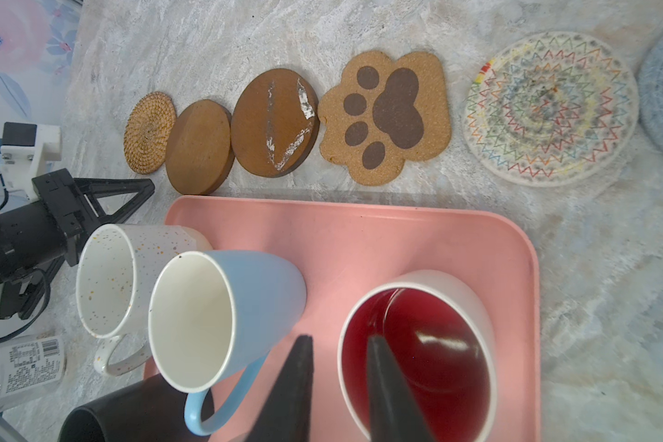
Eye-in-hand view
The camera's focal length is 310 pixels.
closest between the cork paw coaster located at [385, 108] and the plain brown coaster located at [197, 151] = The cork paw coaster.
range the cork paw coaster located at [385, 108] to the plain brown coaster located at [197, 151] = 23.5 cm.
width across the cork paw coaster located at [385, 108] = 12.2 cm.
